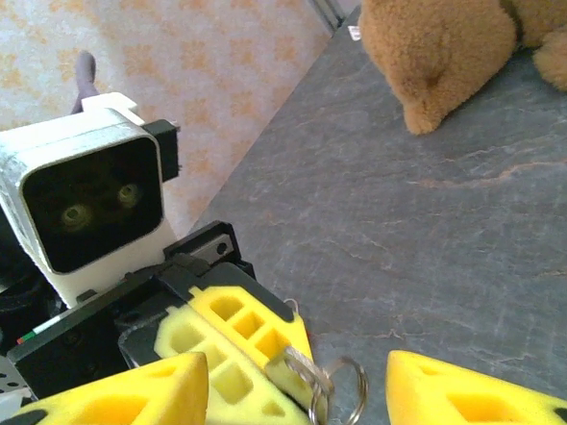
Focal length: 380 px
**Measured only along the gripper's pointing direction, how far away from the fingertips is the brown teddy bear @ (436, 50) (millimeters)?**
326 millimeters.

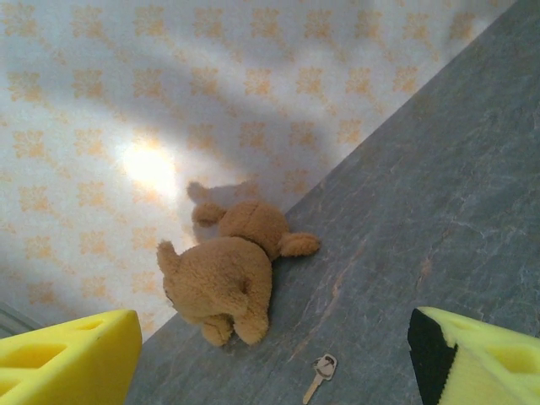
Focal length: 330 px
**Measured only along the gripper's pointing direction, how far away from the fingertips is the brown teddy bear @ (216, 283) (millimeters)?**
258 millimeters.

